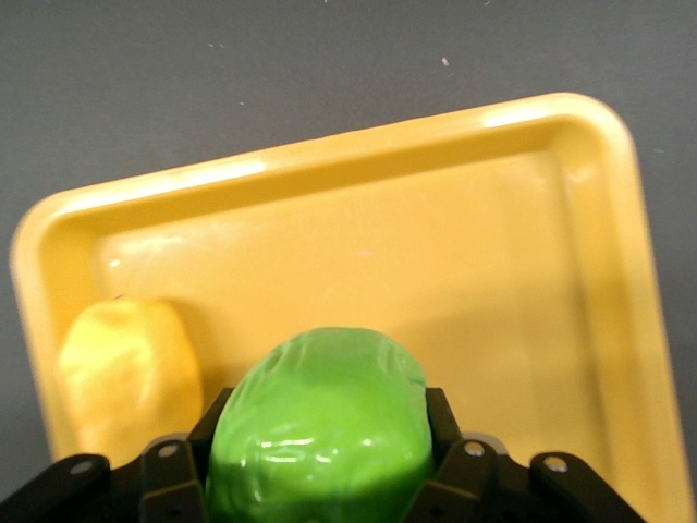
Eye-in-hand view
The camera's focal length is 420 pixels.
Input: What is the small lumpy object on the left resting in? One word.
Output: Tray
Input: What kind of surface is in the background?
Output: It is a plain, dark grey surface with a few tiny specks on it.
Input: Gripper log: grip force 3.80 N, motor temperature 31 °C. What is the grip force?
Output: 3.80 N
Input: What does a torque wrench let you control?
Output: How tightly a fastener is turned
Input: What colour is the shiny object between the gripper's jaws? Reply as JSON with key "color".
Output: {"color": "green"}
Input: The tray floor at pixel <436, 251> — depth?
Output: 0.242 m
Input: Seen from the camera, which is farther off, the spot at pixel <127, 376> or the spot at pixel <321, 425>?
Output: The spot at pixel <127, 376>
